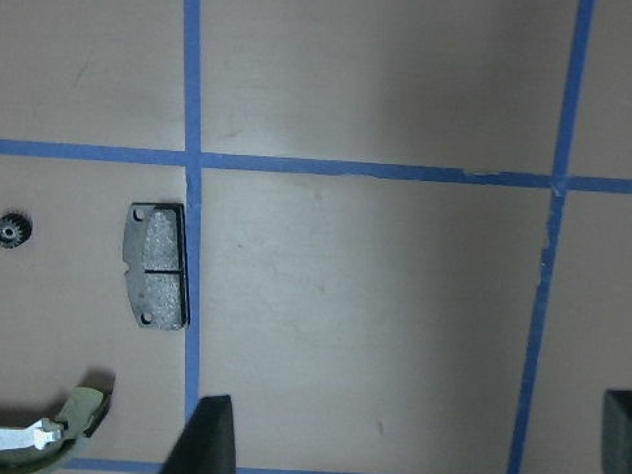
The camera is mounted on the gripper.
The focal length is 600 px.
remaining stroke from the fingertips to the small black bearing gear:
239 millimeters.
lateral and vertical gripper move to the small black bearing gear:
249 millimeters to the left, then 2 millimeters up.
